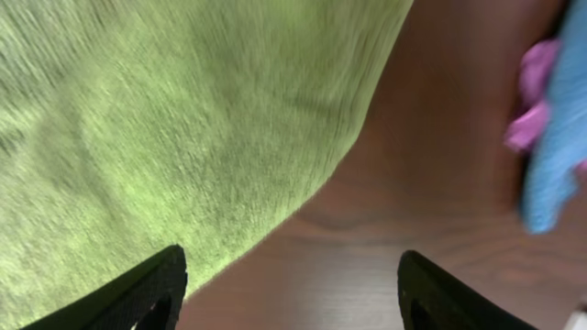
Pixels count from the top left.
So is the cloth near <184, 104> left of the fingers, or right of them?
Left.

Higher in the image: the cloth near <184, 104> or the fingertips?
The cloth near <184, 104>.

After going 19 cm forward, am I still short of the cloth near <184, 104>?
No.

